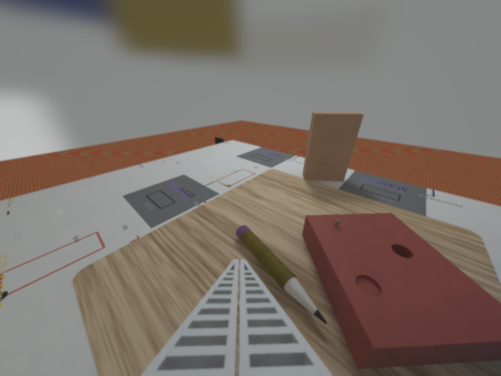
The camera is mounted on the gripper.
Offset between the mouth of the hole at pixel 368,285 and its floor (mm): 3 mm
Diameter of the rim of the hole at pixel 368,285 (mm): 17 mm
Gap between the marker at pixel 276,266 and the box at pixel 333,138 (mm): 181 mm
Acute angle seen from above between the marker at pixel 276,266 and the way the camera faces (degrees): 35 deg
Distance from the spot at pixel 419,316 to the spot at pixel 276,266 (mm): 96 mm
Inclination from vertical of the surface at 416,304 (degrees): 90 deg
